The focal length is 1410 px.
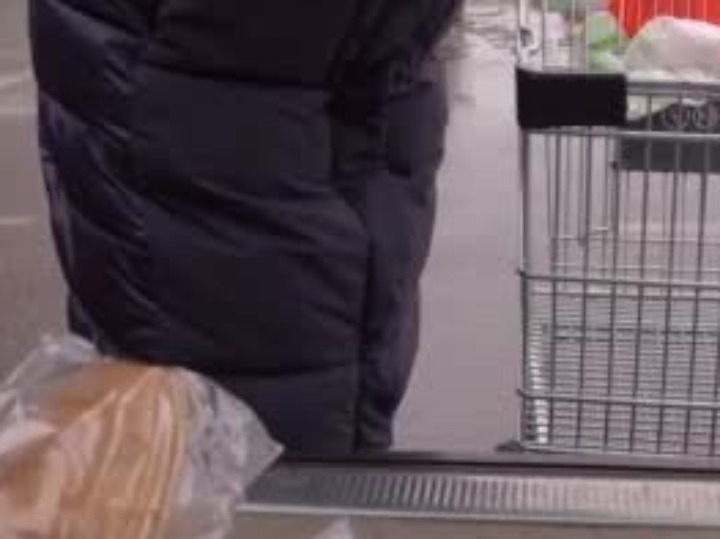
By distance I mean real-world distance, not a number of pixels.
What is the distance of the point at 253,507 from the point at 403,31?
0.46 metres

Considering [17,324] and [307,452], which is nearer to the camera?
[307,452]

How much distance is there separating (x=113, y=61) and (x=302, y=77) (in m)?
0.17

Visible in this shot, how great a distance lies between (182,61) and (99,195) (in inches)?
6.8

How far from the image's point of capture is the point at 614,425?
2116 millimetres

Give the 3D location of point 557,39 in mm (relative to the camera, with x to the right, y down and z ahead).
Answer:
(306, -358, 2182)

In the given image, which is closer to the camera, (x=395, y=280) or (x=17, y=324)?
(x=395, y=280)

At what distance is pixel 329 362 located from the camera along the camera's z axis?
58.1 inches

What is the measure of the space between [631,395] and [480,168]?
158 inches

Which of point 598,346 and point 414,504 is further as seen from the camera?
point 598,346

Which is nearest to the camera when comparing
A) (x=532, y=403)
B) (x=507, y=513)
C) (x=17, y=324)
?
(x=507, y=513)

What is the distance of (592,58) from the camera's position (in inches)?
80.2

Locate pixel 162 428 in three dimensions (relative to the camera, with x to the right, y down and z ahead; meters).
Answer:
(-0.11, 0.09, 0.84)

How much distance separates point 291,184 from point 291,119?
7 cm

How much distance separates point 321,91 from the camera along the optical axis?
4.36ft

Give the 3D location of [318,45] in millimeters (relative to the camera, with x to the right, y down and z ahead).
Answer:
(-36, -202, 1281)

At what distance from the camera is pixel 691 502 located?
1.27m

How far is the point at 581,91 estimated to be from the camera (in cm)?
152

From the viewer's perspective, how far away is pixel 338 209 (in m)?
1.40

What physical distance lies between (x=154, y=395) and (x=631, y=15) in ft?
5.15

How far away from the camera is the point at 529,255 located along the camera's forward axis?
1810 millimetres

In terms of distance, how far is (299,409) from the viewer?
1.48 metres

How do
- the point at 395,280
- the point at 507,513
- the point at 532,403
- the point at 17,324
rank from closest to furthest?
the point at 507,513, the point at 395,280, the point at 532,403, the point at 17,324
